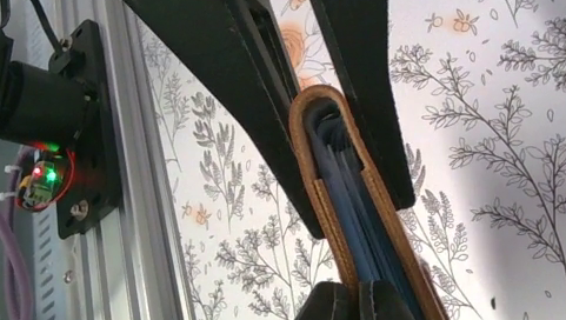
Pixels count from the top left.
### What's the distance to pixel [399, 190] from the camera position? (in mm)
Approximately 112 millimetres

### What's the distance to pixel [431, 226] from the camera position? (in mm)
Approximately 236 millimetres

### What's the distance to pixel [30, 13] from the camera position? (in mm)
Approximately 604 millimetres

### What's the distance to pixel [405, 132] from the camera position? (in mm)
Approximately 256 millimetres

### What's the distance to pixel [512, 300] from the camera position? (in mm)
Approximately 205 millimetres

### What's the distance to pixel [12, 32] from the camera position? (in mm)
Approximately 623 millimetres

